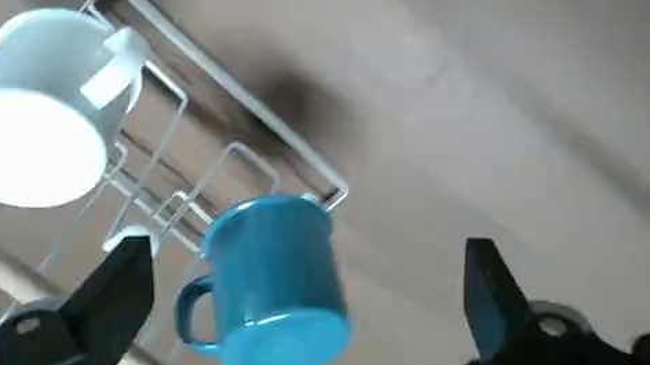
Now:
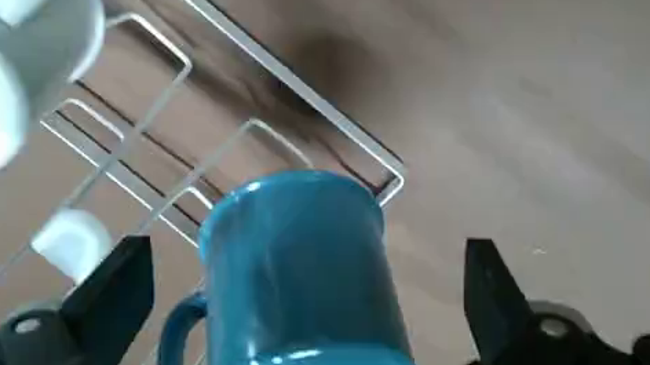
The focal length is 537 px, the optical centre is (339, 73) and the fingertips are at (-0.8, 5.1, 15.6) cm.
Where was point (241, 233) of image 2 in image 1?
[234, 238]
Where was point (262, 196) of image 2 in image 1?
[248, 213]
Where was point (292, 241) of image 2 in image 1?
[271, 243]
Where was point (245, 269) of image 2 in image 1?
[238, 263]
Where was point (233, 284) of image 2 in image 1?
[230, 272]
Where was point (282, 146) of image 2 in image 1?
[257, 164]
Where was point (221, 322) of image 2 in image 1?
[223, 297]
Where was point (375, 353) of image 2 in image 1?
[326, 314]
